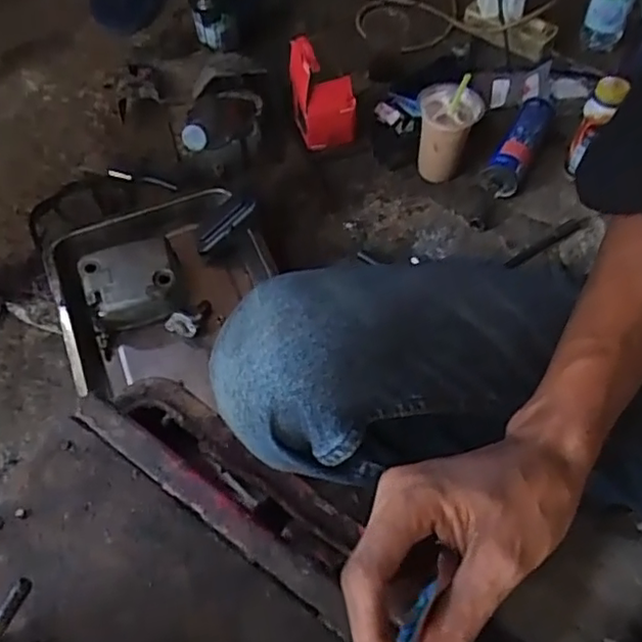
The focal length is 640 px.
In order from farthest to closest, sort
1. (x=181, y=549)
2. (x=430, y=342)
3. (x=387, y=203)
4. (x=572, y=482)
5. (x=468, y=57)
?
(x=468, y=57) > (x=387, y=203) > (x=181, y=549) > (x=430, y=342) > (x=572, y=482)

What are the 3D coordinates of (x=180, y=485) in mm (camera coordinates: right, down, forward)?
(-93, 108, 424)

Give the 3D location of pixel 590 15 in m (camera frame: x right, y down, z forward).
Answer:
(0.423, -0.480, 1.009)

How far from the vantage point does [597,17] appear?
3.304 ft

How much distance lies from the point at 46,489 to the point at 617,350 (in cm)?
37.5

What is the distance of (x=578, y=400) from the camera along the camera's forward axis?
0.351 meters

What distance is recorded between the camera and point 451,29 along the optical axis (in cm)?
106.9

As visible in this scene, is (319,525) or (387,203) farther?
(387,203)

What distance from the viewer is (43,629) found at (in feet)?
1.264

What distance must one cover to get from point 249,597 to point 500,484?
7.11 inches

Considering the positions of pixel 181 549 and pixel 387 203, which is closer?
pixel 181 549

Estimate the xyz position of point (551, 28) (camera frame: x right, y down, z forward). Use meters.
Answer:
(0.361, -0.458, 1.005)

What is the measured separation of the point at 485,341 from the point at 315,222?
0.545 metres

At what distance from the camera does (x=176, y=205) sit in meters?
0.831

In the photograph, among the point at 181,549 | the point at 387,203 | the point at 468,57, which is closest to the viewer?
the point at 181,549

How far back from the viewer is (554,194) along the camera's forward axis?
2.929ft

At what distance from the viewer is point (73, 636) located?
383mm

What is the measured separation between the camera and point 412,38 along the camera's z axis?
41.01 inches

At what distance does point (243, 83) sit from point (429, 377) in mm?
688

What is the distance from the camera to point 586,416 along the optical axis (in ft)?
1.142

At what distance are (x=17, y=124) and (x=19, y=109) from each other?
1.13 inches

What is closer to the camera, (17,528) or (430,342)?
(430,342)

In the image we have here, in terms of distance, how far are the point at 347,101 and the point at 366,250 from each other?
21.3 cm
